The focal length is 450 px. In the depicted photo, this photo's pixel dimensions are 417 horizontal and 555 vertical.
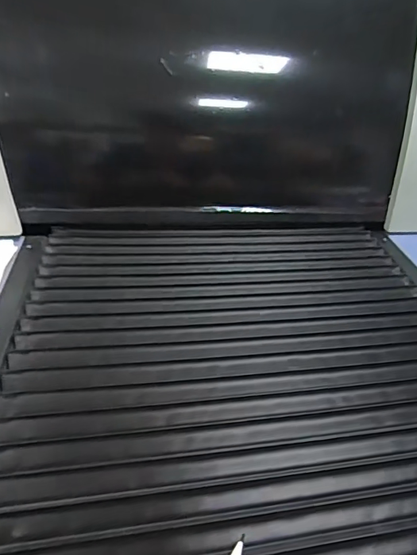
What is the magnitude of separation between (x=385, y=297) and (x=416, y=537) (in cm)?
50.2

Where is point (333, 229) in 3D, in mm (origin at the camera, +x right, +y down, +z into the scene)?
(298, -110, 1062)

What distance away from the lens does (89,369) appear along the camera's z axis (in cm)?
67.2

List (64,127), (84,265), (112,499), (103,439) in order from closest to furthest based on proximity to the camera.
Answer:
(112,499) → (103,439) → (84,265) → (64,127)

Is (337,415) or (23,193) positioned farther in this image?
(23,193)

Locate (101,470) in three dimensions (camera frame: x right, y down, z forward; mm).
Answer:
(-124, 227, 522)

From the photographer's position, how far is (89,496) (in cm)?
49.4

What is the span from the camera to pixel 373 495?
0.474 meters

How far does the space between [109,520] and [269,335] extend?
381 mm

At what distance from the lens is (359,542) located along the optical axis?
420 millimetres

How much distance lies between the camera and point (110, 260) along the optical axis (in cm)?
94.1

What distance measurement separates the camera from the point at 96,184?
7.157ft

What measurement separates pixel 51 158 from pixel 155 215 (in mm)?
1223

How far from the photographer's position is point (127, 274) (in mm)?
904

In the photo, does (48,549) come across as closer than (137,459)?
Yes

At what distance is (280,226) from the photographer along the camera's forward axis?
100.3 centimetres

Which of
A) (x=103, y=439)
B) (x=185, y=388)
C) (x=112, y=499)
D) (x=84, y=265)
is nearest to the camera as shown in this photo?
(x=112, y=499)

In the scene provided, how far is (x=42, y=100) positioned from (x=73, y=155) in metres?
0.220

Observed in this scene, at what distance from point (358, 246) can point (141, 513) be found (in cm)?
74.8

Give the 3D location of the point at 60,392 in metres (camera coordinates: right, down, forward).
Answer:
(-0.196, 0.158, 0.625)

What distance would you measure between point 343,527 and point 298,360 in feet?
0.957

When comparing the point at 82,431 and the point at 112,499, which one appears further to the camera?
the point at 82,431

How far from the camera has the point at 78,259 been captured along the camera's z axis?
0.939m
